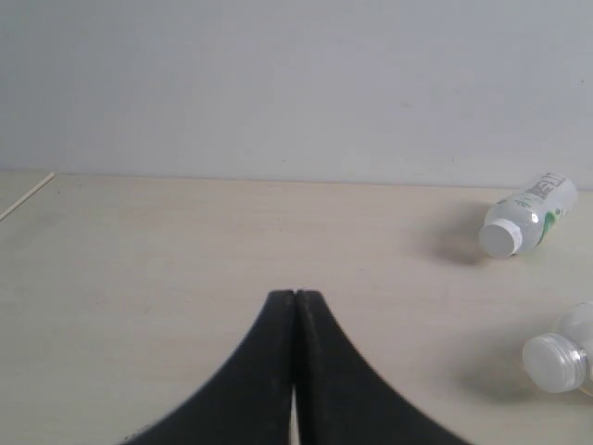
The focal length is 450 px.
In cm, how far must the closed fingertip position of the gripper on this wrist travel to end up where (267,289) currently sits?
35.3

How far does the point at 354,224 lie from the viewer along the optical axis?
590 millimetres

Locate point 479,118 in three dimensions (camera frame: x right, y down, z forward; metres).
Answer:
(0.262, -0.119, 0.652)

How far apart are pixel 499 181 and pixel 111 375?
0.593 metres

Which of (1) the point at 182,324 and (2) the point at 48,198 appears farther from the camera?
(2) the point at 48,198

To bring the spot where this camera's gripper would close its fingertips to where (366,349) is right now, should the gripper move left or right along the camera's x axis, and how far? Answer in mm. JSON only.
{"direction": "right", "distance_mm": 60}

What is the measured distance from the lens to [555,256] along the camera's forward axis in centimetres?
53.1

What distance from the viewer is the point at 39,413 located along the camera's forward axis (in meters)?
0.337

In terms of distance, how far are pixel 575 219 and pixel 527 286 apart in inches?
7.83

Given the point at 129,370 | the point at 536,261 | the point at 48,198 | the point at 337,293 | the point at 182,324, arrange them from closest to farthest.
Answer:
the point at 129,370 < the point at 182,324 < the point at 337,293 < the point at 536,261 < the point at 48,198

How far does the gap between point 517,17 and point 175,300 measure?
0.536m

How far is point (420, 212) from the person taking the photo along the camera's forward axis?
24.50 inches

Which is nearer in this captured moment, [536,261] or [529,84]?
[536,261]

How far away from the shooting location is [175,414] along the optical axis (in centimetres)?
6.5

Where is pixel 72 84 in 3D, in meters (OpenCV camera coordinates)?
(-0.310, -0.163, 0.643)

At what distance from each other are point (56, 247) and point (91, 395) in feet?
0.771

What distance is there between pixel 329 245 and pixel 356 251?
0.033 meters

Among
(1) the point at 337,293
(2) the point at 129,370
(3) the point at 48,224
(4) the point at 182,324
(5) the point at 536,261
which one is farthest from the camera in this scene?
(3) the point at 48,224

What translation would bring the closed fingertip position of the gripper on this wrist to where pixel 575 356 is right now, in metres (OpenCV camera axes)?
(0.197, 0.077, 0.206)

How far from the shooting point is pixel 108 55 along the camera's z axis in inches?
24.42

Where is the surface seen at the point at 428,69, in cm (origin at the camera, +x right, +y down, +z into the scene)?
(18.0, -17.8, 62.0)

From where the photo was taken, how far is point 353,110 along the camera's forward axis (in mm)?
651

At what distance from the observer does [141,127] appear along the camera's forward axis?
2.208ft

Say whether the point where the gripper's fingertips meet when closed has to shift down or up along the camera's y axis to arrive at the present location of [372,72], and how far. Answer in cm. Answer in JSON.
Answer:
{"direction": "up", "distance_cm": 20.8}

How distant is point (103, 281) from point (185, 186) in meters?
0.237

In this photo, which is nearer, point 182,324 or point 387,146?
point 182,324

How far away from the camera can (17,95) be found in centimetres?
65.3
